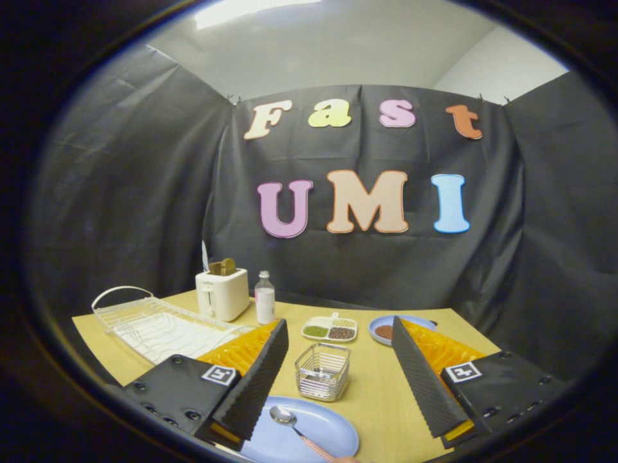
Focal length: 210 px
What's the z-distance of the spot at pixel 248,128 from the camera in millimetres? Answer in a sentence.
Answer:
The spot at pixel 248,128 appears at a camera distance of 1121 millimetres.
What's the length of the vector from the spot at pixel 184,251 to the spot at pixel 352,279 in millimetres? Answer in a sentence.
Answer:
The distance of the spot at pixel 184,251 from the spot at pixel 352,279 is about 856 millimetres.
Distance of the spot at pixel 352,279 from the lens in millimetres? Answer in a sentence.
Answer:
In this image, the depth of the spot at pixel 352,279 is roughly 876 millimetres.
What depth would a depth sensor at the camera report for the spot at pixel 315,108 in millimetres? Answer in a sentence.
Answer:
The spot at pixel 315,108 is at a depth of 993 millimetres.
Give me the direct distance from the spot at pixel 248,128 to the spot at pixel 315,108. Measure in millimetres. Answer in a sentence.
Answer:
The spot at pixel 248,128 and the spot at pixel 315,108 sit about 425 millimetres from each other.
